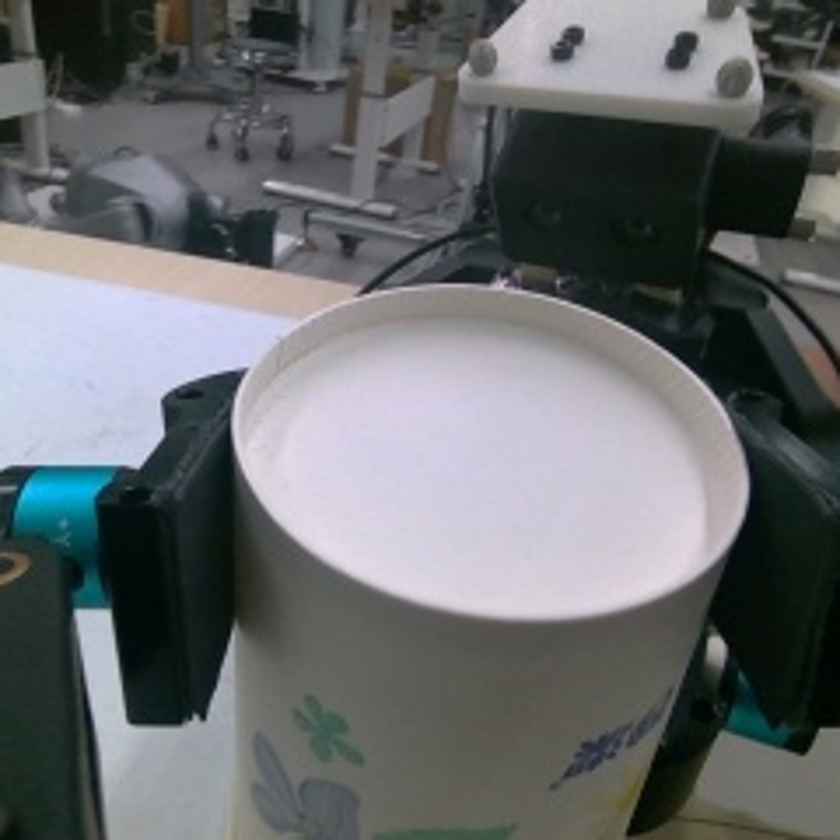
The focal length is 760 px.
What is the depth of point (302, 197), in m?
2.681
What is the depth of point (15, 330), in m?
0.432
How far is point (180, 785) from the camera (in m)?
0.221
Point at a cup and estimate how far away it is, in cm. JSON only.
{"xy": [474, 526], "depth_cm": 7.5}
